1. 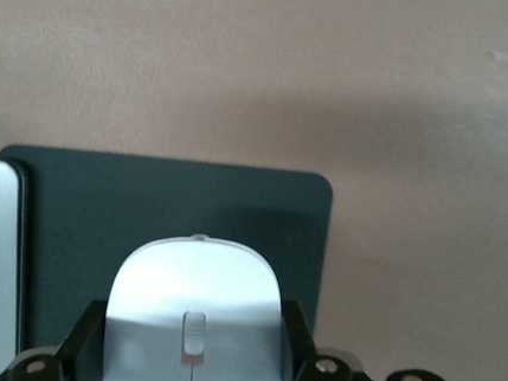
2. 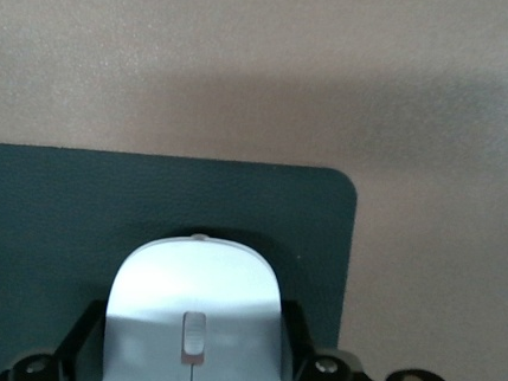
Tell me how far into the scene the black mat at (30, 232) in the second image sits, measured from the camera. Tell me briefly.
That's 16 cm.
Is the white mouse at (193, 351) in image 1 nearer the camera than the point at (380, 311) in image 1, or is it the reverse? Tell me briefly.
The white mouse at (193, 351) in image 1 is nearer the lens.
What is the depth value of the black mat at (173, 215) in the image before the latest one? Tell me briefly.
Its depth is about 22 cm.
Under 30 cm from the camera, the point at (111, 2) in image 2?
yes
